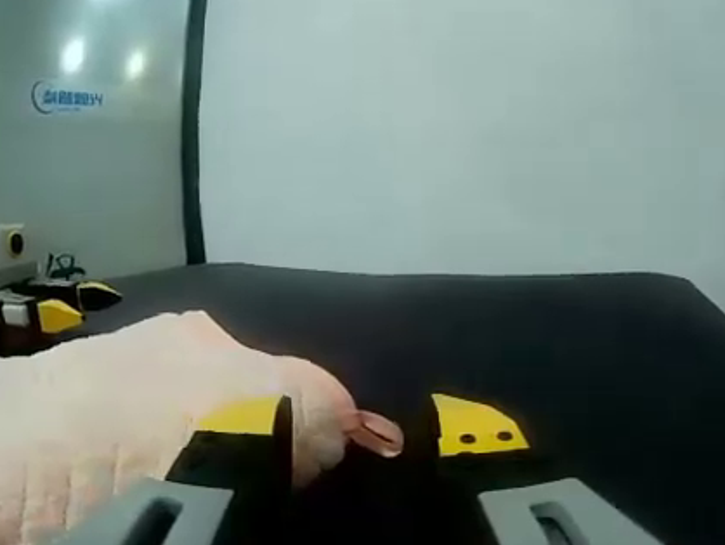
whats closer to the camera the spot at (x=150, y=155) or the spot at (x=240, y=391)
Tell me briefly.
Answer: Closer: the spot at (x=240, y=391)
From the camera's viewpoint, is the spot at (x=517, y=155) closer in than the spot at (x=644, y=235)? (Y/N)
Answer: N.
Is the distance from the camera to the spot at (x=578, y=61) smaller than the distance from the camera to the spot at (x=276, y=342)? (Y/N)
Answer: N.
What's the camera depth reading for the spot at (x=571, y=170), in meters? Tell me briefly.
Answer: Roughly 0.47 m from the viewpoint.
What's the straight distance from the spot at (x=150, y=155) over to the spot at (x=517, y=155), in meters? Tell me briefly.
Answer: roughly 1.08 m
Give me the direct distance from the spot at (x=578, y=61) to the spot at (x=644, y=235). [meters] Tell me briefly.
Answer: Roughly 0.28 m in a straight line.
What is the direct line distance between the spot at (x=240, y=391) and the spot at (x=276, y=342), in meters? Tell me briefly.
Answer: It's about 0.22 m.
